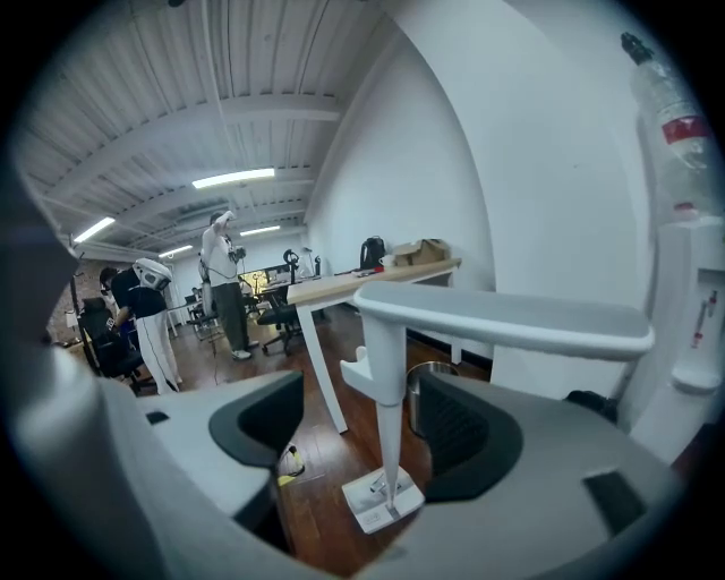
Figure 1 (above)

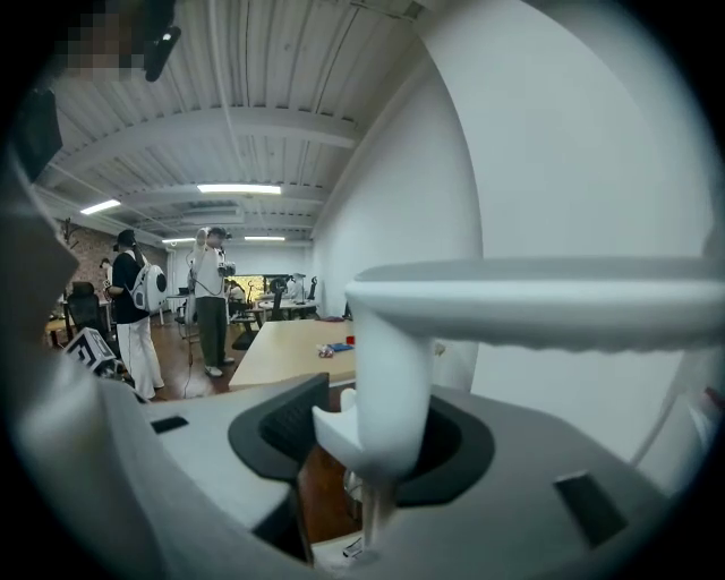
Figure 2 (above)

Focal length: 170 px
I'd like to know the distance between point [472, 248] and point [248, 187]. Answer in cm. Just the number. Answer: 267.4
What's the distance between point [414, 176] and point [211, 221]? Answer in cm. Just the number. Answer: 459.0
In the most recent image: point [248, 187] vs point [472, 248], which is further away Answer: point [248, 187]
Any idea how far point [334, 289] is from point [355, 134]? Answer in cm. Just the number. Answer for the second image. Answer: 234.8
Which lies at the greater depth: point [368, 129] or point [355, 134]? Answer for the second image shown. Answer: point [355, 134]
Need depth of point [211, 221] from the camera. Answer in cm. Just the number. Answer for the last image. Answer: 316.8
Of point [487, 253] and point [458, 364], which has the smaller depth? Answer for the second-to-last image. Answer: point [487, 253]
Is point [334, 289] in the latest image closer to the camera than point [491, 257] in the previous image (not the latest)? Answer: no
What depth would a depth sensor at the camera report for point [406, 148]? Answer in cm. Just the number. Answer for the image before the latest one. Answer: 109.6
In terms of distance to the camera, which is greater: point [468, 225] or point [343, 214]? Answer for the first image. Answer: point [343, 214]
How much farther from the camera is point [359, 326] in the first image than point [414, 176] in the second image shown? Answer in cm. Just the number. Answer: 124.0
